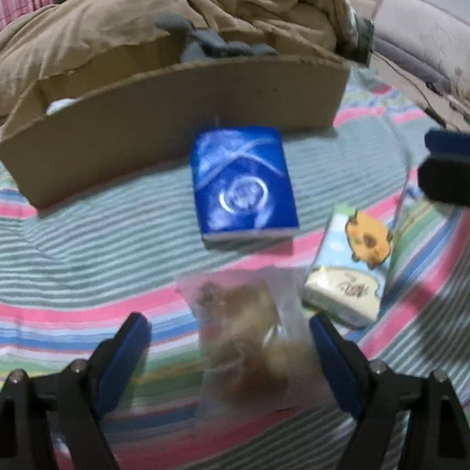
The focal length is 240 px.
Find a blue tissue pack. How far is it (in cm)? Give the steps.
Pixel: (241, 184)
Opposite edges: (193, 190), (289, 177)
Size in the image = sqrt((289 - 193)^2 + (190 - 177)^2) = 97 px
Real size ≈ 5.4 cm
Depth = focal length * real size / size in the image = 240 * 5.4 / 97 = 13.4 cm
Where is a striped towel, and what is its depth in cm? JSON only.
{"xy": [45, 304], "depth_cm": 10.4}
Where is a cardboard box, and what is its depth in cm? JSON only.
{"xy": [145, 119], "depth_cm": 11.7}
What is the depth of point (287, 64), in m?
0.111
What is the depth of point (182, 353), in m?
0.111
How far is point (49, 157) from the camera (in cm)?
10.6
